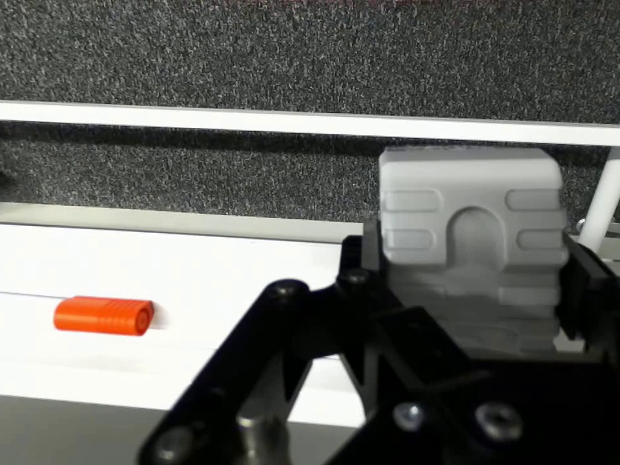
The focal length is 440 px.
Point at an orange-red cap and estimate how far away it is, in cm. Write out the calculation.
Position in the image: (85, 314)
Edge pixels: (102, 332), (105, 297)
Apparent size = sqrt((105 - 102)^2 + (332 - 297)^2) = 35 px
Physical size: about 1.7 cm
Distance from the camera = focal length * physical size / apparent size = 440 * 1.7 / 35 = 21.4 cm
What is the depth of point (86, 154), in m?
0.93
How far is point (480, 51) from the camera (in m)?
0.76
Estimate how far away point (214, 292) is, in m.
0.22
